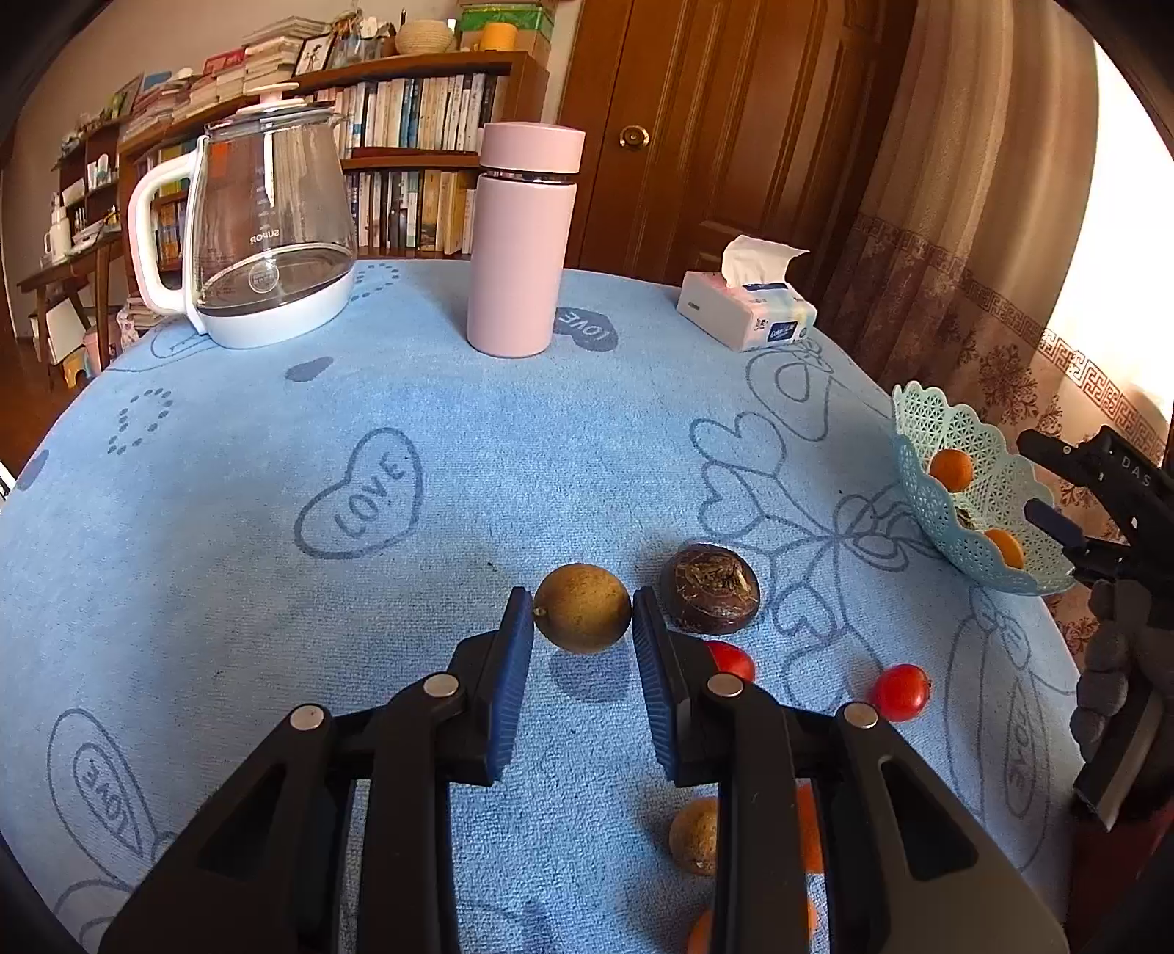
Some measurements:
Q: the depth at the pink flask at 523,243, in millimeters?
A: 253 millimeters.
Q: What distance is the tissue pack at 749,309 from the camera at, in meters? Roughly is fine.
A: Estimated at 0.36 meters.
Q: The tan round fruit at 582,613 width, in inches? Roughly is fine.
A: Looks like 1 inch.
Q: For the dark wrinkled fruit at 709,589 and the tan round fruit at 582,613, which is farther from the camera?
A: The dark wrinkled fruit, it's more distant.
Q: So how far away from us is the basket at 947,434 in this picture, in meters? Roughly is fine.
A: It's roughly 0.31 meters from the lens.
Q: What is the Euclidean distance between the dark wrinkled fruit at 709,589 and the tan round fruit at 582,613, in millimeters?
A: About 71 millimeters apart.
